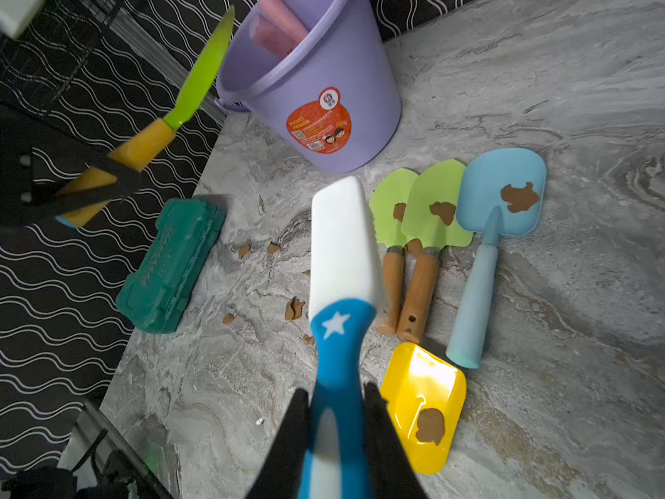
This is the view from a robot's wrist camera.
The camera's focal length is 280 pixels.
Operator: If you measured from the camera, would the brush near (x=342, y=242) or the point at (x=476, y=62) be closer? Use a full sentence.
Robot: Measured from the camera, the closer of the brush near (x=342, y=242) and the point at (x=476, y=62) is the brush near (x=342, y=242).
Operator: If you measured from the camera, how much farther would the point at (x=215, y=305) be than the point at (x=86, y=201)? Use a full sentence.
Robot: The depth of the point at (x=215, y=305) exceeds that of the point at (x=86, y=201) by 27.6 cm.
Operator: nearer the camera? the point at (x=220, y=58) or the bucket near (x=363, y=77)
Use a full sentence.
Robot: Between the bucket near (x=363, y=77) and the point at (x=220, y=58), the nearer to the camera turns out to be the point at (x=220, y=58).
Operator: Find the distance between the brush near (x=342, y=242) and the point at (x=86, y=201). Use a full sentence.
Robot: The distance separating the brush near (x=342, y=242) and the point at (x=86, y=201) is roughly 19.3 cm.
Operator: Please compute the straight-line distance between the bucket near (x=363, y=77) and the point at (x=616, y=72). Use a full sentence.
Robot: The distance from the bucket near (x=363, y=77) to the point at (x=616, y=72) is 24.5 cm.
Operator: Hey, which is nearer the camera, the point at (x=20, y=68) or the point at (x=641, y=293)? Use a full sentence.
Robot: Of the point at (x=20, y=68) and the point at (x=641, y=293), the lower depth value goes to the point at (x=641, y=293).
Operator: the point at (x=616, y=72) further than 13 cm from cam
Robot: yes
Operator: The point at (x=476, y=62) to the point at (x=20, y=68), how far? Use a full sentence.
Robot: The point at (x=20, y=68) lies at a distance from the point at (x=476, y=62) of about 77.8 cm.
